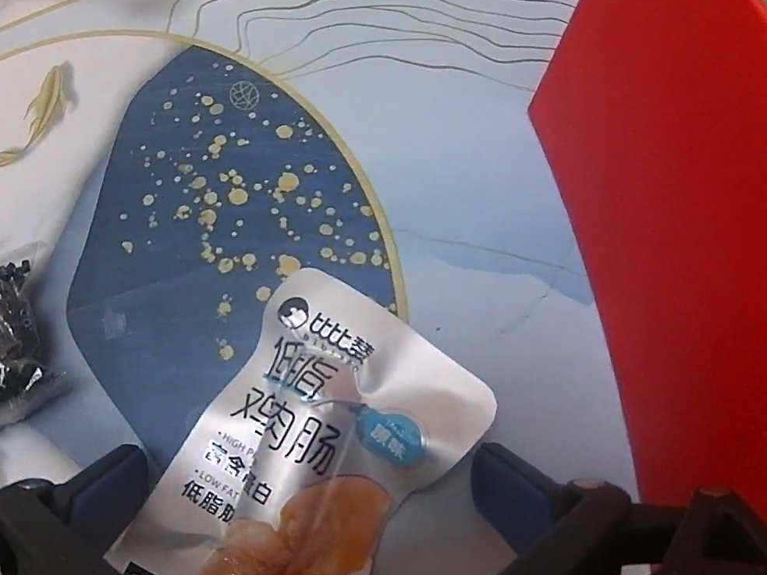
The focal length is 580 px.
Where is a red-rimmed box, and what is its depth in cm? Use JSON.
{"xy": [733, 26], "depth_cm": 8.5}
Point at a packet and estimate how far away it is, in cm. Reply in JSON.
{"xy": [343, 413], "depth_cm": 14.1}
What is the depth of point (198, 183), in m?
0.187
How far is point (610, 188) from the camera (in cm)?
15.2
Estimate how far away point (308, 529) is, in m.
0.135
